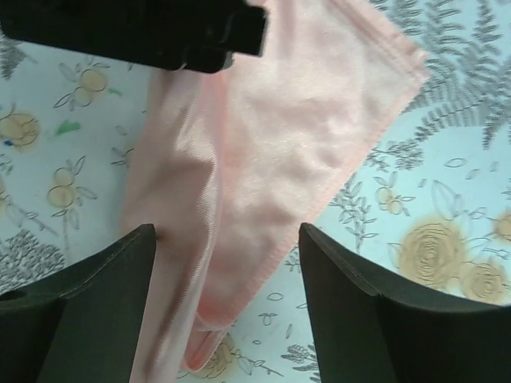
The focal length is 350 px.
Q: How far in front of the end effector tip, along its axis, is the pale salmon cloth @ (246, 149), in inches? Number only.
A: 2.1
